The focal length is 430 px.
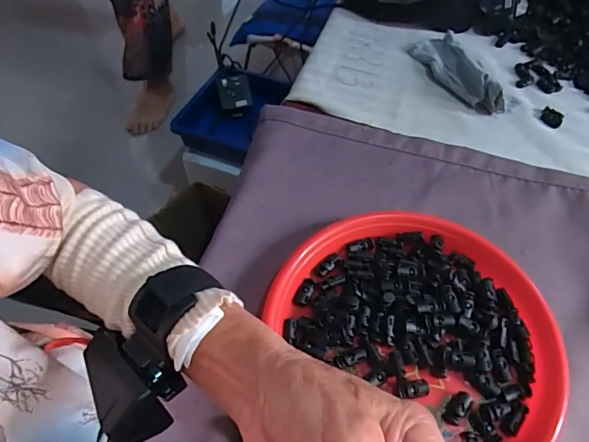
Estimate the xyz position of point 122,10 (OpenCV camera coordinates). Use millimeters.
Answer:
(-411, -505, 1056)

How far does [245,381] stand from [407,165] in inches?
14.55

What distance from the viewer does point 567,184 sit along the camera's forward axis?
48.4 cm

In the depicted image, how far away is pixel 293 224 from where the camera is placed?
0.470 metres

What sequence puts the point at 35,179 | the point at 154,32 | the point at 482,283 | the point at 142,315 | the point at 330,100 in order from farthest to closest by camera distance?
1. the point at 154,32
2. the point at 330,100
3. the point at 482,283
4. the point at 35,179
5. the point at 142,315

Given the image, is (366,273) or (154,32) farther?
(154,32)

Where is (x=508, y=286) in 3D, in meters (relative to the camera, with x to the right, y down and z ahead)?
(0.207, 0.064, 0.404)

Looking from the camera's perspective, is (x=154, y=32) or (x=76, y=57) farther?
(x=76, y=57)

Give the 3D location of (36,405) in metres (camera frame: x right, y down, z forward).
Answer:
(-0.172, 0.124, 0.299)

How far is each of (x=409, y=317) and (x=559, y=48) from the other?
21.17 inches

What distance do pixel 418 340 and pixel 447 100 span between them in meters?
0.366

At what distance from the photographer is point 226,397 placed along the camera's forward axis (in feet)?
0.742

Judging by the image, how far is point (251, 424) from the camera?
0.688 feet

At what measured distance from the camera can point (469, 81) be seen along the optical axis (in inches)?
22.64

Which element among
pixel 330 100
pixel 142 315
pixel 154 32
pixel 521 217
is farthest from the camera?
pixel 154 32

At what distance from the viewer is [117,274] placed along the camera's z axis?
0.899ft

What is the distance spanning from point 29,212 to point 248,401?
174 millimetres

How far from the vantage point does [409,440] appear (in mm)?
176

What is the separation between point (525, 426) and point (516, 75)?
0.499 metres

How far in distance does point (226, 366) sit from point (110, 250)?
0.372 feet

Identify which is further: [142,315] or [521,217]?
[521,217]

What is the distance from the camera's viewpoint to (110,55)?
161.5 cm

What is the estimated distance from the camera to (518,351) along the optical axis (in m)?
0.374
